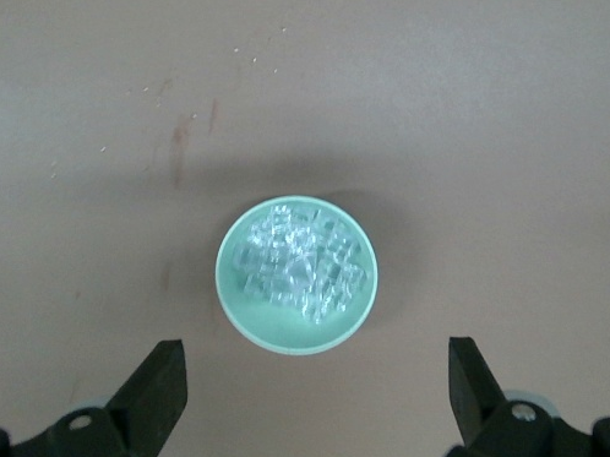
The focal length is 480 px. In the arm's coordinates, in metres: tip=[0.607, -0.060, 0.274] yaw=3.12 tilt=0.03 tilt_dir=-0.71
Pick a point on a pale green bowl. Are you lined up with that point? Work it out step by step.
Pale green bowl: at (278, 328)
Spot straight below the gripper: (339, 220)
Offset right in the picture ≈ -0.056 m
Offset up in the picture ≈ -0.101 m
Picture right, in the arm's axes = (cos(yaw), sin(yaw)) = (cos(3.12), sin(3.12)) = (-1.000, 0.022)
Picture up, in the arm's axes = (-sin(yaw), cos(yaw)) = (-0.022, -1.000)
Move = offset right * picture right + offset up * picture up = -0.056 * (-1.000, 0.022) + (-0.101) * (-0.022, -1.000) = (0.058, 0.100) m
Goal = tip + move = (0.607, -0.060) + (0.058, 0.100) = (0.665, 0.040) m
Distance to move = sqrt(0.058^2 + 0.100^2) = 0.116 m
Lined up (within 0.02 m)? 0.116 >= 0.02, so no
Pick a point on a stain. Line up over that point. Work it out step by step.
Stain: at (180, 139)
Spot straight below the gripper: (339, 220)
Offset right in the picture ≈ -0.146 m
Offset up in the picture ≈ 0.069 m
Picture right, in the arm's axes = (cos(yaw), sin(yaw)) = (cos(3.12), sin(3.12)) = (-1.000, 0.022)
Picture up, in the arm's axes = (-sin(yaw), cos(yaw)) = (-0.022, -1.000)
Move = offset right * picture right + offset up * picture up = -0.146 * (-1.000, 0.022) + 0.069 * (-0.022, -1.000) = (0.144, -0.072) m
Goal = tip + move = (0.607, -0.060) + (0.144, -0.072) = (0.751, -0.132) m
Distance to move = sqrt(0.144^2 + (-0.072)^2) = 0.161 m
Lined up before moving (within 0.02 m)? 0.161 >= 0.02, so no
